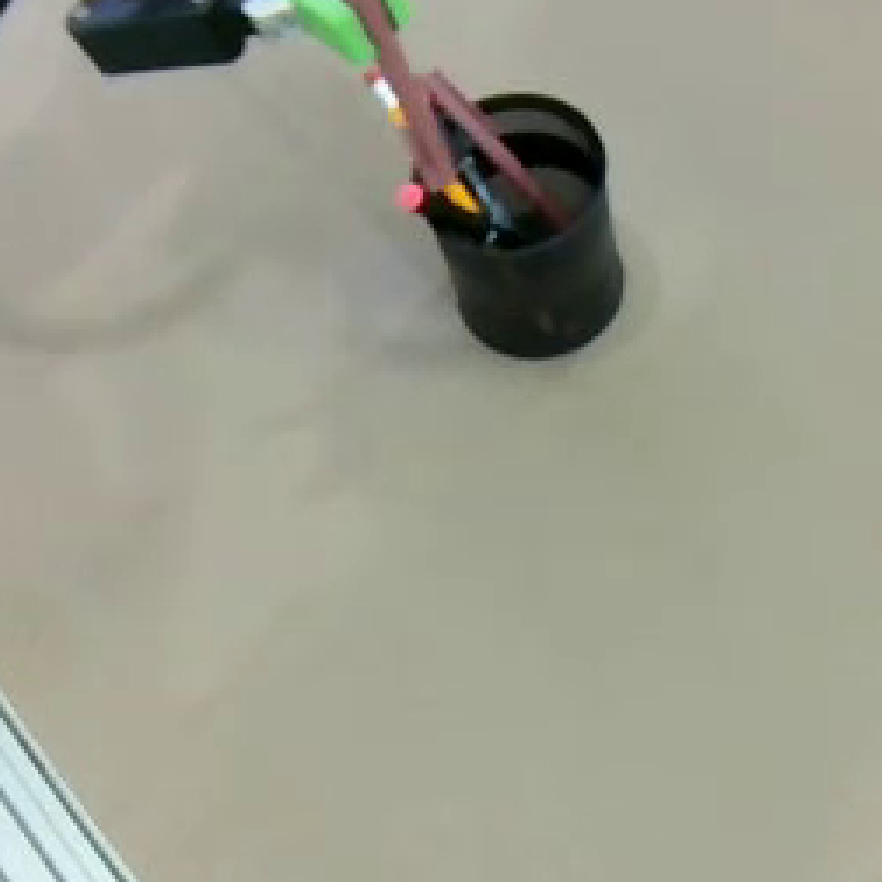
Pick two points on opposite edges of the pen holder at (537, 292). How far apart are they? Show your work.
Physical size ≈ 12.0 cm
Edges: (505, 94), (542, 354)
Apparent size = sqrt((542 - 505)^2 + (354 - 94)^2) = 263 px
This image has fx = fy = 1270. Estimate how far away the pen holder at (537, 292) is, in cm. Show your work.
Distance from the camera = focal length * physical size / apparent size = 1270 * 12.0 / 263 = 57.9 cm
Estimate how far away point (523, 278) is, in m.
0.53
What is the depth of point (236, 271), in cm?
63.4
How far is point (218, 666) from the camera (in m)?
0.57
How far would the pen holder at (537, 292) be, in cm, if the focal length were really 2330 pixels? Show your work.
Distance from the camera = focal length * physical size / apparent size = 2330 * 12.0 / 263 = 106.3 cm
